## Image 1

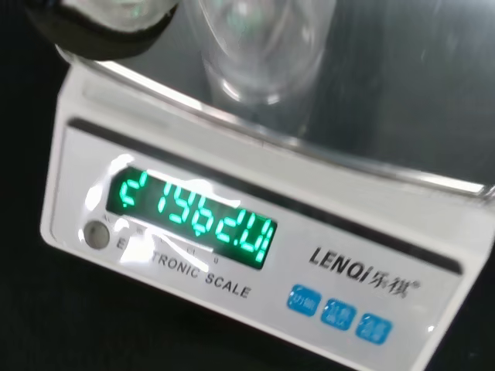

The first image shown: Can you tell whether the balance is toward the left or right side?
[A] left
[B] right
B
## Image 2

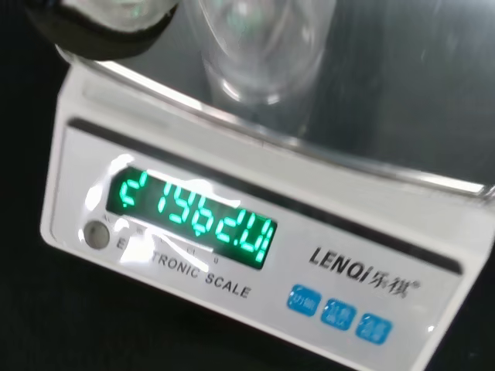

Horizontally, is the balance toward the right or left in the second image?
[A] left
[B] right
B
